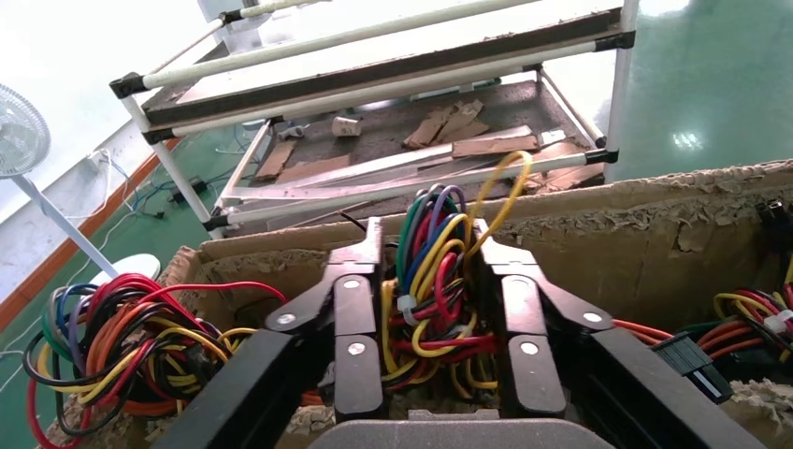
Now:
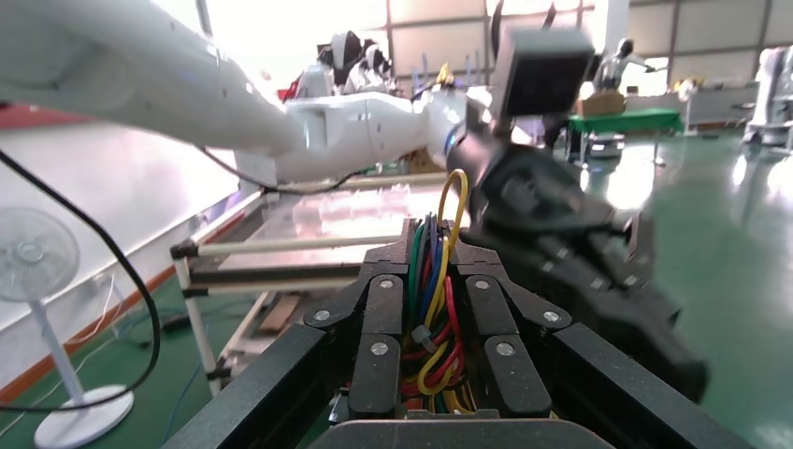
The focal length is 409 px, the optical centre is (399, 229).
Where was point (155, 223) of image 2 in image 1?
hidden
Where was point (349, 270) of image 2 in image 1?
[329, 82]
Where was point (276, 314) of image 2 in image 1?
[271, 161]
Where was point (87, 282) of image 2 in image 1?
[83, 161]
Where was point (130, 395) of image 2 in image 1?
[156, 261]
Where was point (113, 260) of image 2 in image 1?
[104, 137]
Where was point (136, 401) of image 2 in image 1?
[162, 265]
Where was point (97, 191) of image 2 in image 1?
[56, 58]
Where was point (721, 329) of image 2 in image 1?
[771, 127]
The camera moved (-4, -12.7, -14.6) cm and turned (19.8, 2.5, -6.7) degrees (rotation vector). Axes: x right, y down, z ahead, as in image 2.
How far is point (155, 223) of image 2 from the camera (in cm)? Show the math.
Match in image 1: hidden, so can't triangulate
Depth by eye ≈ 299.4 cm
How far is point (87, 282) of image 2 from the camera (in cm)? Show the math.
Match in image 1: (83, 161)
Lens distortion: small
Corrected for the turn = (83, 161) rotated by (-19.8, -2.5, 6.7) degrees = (60, 265)
Shift in x = 60 − 87 = -27 px
Pixels from centre = 60 − 399 = -339 px
Depth = (focal length × move right − pixels from centre × move ahead) ÷ shift = (409 × (-4) − (-339) × (-14.6)) ÷ (-27) = (-1636 − 4949.4) ÷ (-27) = -6585.4 ÷ (-27) = 243.9 cm
